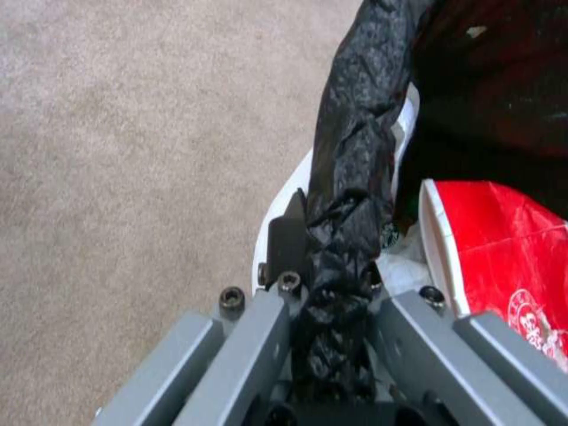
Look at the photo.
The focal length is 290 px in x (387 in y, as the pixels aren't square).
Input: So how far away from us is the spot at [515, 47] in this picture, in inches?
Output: 6
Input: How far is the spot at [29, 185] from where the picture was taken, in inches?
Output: 18
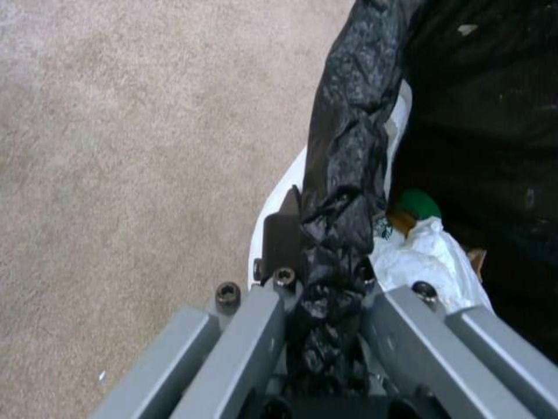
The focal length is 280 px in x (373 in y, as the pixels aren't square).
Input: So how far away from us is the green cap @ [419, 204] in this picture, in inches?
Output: 9
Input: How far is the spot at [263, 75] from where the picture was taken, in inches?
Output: 25
